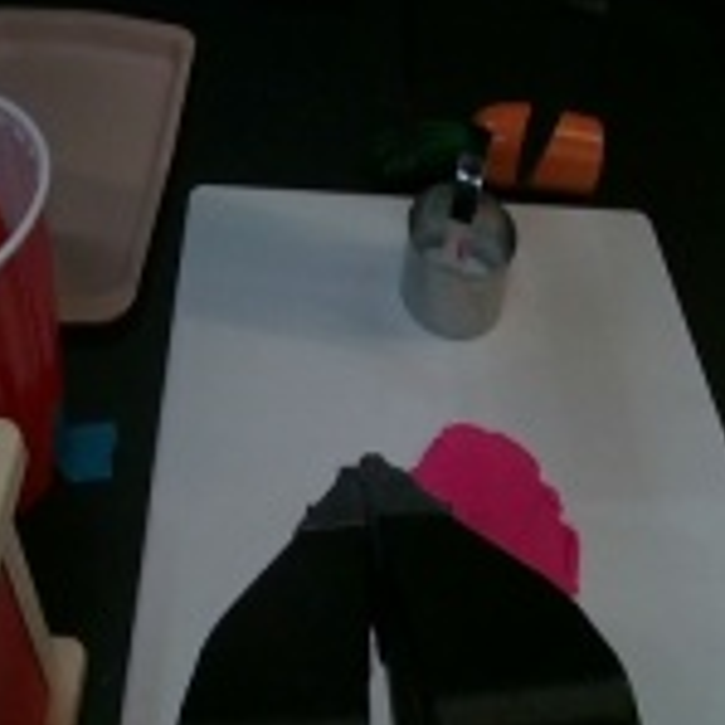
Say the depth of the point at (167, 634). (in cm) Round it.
Approx. 29 centimeters.

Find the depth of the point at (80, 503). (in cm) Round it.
Approx. 31 centimeters.

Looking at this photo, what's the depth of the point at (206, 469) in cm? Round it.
Approx. 33 centimeters.

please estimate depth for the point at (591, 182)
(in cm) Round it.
Approx. 43 centimeters.

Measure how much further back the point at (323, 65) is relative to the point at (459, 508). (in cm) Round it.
Approx. 17 centimeters.

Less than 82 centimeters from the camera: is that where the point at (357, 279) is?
Yes.

